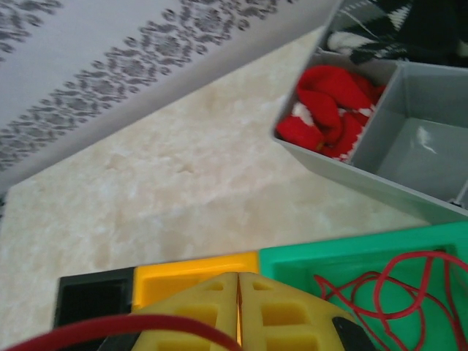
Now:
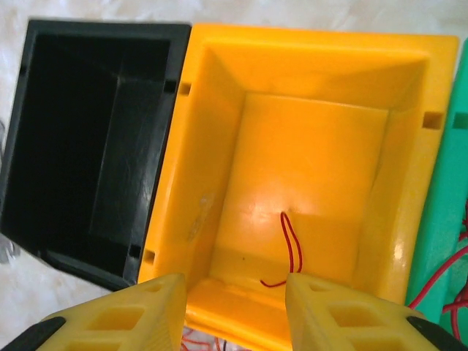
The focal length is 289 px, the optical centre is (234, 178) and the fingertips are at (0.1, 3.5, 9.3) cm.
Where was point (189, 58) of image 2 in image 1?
[135, 290]
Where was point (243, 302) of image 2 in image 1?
out of view
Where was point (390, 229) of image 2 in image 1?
out of view
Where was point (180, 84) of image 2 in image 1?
[132, 306]
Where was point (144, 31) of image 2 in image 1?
[112, 275]
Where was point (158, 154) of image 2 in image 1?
out of view
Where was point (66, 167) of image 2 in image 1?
out of view
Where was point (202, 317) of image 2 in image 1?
out of view
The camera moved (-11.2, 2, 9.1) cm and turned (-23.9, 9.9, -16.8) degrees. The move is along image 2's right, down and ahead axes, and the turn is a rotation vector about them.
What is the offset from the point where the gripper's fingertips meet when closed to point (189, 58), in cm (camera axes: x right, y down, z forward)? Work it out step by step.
In image 1: (135, 290)
Lens distortion: small
Corrected for the turn = (135, 290) rotated by (23.9, -9.9, 16.8) degrees = (70, 128)
Shift in x = 70 - 189 = -119 px
Pixels from centre = 70 - 234 = -164 px
Depth = (focal length * move right - pixels from centre * move ahead) / shift = (289 * (-11.2) - (-164) * 9.1) / (-119) = (-3236.8 - (-1492.4)) / (-119) = -1744.4 / (-119) = 14.7 cm
Right of the camera = (x - centre x) * depth / focal length = (189 - 234) * 14.7 / 289 = -2.3 cm
Down from the camera = (y - centre y) * depth / focal length = (58 - 178) * 14.7 / 289 = -6.1 cm
Offset = (right, down, depth) - fingertips = (-2.3, -6.1, 14.7) - (0.1, 3.5, 9.3) = (-2.4, -9.6, 5.4) cm
Would closing now pinch that exact spot? no
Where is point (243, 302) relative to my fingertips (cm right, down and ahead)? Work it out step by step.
In image 1: out of view, so can't triangulate
Depth: about 19.3 cm
Right of the camera = (x - centre x) * depth / focal length = (243 - 234) * 19.3 / 289 = 0.6 cm
Down from the camera = (y - centre y) * depth / focal length = (302 - 178) * 19.3 / 289 = 8.3 cm
Offset = (right, down, depth) - fingertips = (0.6, 8.3, 19.3) - (0.1, 3.5, 9.3) = (0.5, 4.8, 10.0) cm
Would closing now pinch that exact spot? no
